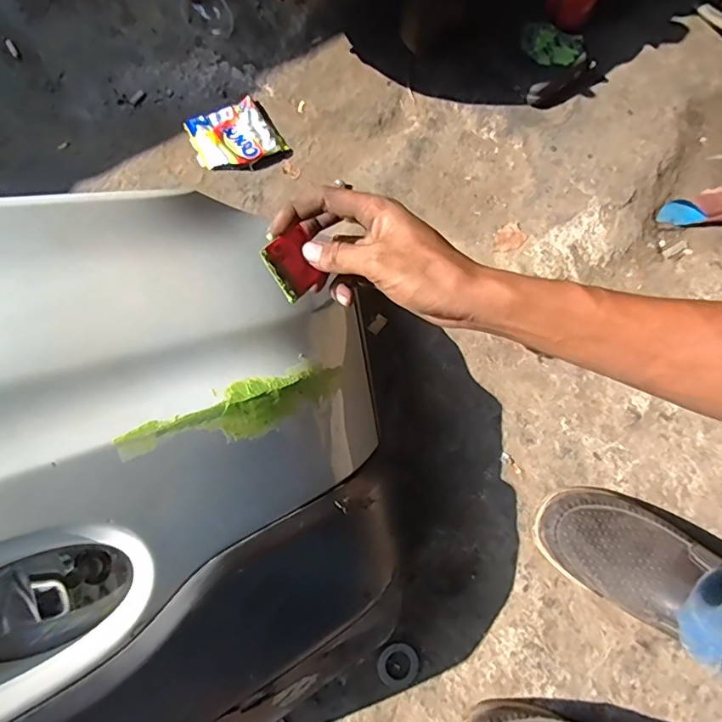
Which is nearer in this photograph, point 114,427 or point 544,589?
point 114,427

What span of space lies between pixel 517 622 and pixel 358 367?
33.0cm

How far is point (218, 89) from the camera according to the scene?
0.732 meters

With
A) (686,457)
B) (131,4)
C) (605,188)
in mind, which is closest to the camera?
(686,457)

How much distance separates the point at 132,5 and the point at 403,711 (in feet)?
3.248

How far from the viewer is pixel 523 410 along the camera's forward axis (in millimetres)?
593

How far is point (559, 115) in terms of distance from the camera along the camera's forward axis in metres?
0.679

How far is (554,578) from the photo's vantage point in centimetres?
55.1

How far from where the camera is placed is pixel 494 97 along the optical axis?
2.246 feet

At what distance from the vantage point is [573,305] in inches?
12.93

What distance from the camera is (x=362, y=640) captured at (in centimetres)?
48.6

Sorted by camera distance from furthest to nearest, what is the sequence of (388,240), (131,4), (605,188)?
(131,4)
(605,188)
(388,240)

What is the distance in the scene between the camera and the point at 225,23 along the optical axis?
0.689 meters

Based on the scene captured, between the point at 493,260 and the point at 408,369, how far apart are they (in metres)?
0.193

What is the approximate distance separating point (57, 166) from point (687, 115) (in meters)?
0.882

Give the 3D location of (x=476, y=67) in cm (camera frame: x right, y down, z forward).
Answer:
(16.2, -41.2, 69.4)

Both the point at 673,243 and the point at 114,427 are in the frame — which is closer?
the point at 114,427

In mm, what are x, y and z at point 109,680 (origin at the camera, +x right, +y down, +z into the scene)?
(-140, 177, 274)

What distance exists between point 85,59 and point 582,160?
2.369 feet

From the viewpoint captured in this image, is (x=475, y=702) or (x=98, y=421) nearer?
(x=98, y=421)

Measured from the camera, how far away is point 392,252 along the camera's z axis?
0.336m

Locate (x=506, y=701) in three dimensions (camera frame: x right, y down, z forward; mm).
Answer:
(153, 357, 519)

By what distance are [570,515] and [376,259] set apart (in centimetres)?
36.2
